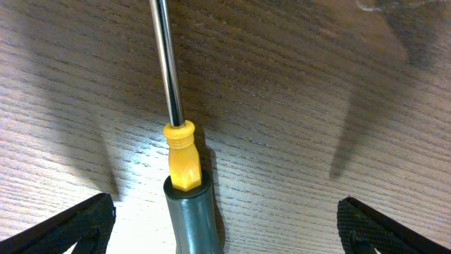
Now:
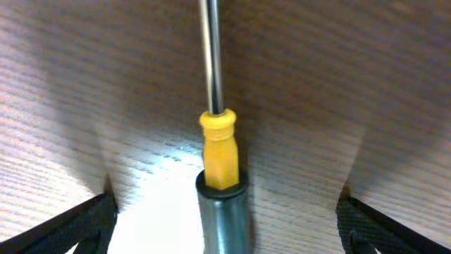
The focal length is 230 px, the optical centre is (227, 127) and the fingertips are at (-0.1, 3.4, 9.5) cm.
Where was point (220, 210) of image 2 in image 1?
[187, 209]
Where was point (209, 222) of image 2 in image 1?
[178, 220]
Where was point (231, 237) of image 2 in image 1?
[198, 232]
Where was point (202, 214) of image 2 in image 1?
[171, 213]
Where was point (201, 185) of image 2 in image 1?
[168, 188]
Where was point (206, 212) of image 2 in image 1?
[174, 211]
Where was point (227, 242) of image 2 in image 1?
[195, 237]
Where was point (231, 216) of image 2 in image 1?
[197, 213]
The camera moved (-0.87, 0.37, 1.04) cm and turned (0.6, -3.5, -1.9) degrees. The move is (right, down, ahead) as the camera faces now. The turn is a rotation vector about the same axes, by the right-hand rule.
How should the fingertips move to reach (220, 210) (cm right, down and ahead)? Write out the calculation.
Same point in image 1: (187, 209)
Lens distortion: small
With the camera's turn undone = (187, 209) rotated by (-0.6, 3.5, 1.9) degrees = (199, 210)
Shift in x = 199 - 220 = -21 px
Pixels from centre = 199 - 227 = -28 px
Depth = (focal length * move right - pixels from centre * move ahead) / shift = (230 * (-0.87) - (-28) * 1.04) / (-21) = (-200.1 - (-29.12)) / (-21) = -170.98 / (-21) = 8.1 cm
Right of the camera = (x - centre x) * depth / focal length = (220 - 227) * 8.1 / 230 = -0.2 cm
Down from the camera = (y - centre y) * depth / focal length = (210 - 127) * 8.1 / 230 = 2.9 cm
From the fingertips = (right, down, depth) - fingertips = (-0.2, 2.9, 8.1) - (-0.1, 3.4, 9.5) = (-0.1, -0.5, -1.4) cm
Would closing now pinch that exact spot? yes
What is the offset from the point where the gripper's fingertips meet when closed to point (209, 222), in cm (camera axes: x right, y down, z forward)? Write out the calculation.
Same point in image 1: (178, 220)
Lens distortion: small
With the camera's turn undone = (178, 220) rotated by (-0.6, 3.5, 1.9) degrees = (189, 220)
Shift in x = 189 - 209 = -20 px
Pixels from centre = 189 - 227 = -38 px
Depth = (focal length * move right - pixels from centre * move ahead) / shift = (230 * (-0.87) - (-38) * 1.04) / (-20) = (-200.1 - (-39.52)) / (-20) = -160.58 / (-20) = 8.0 cm
Right of the camera = (x - centre x) * depth / focal length = (209 - 227) * 8.0 / 230 = -0.6 cm
Down from the camera = (y - centre y) * depth / focal length = (222 - 127) * 8.0 / 230 = 3.3 cm
From the fingertips = (right, down, depth) - fingertips = (-0.6, 3.3, 8.0) - (-0.1, 3.4, 9.5) = (-0.5, -0.1, -1.5) cm
Would closing now pinch that exact spot? yes
